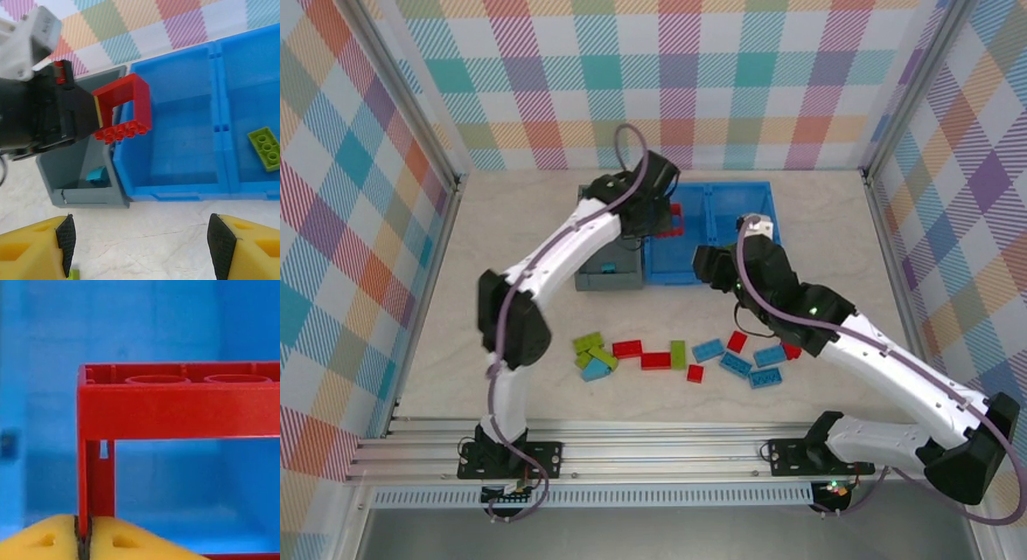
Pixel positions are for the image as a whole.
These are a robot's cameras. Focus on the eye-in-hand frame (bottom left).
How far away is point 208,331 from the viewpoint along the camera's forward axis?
0.299 m

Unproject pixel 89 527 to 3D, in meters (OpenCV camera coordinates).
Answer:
(-0.009, 0.019, 0.084)

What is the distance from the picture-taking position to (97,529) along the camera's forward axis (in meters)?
0.084

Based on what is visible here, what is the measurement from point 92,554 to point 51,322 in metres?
0.215

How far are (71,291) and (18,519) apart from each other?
0.158 meters

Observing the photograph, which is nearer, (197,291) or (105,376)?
(105,376)

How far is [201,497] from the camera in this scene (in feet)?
0.980

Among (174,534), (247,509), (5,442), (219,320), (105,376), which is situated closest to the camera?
(105,376)

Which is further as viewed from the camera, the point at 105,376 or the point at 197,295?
the point at 197,295

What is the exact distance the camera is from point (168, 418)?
7.8 cm

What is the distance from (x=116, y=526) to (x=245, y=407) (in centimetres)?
3.1

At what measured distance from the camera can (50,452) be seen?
272mm

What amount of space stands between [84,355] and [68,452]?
5.9cm

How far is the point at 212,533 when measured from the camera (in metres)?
0.257

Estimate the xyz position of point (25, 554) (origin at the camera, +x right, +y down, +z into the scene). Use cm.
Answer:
(-1.8, 2.1, 7.4)

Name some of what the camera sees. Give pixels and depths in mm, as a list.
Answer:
- blue bin (124, 308): 284 mm

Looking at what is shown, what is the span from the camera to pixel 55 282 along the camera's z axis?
10.63 inches

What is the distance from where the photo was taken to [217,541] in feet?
0.809
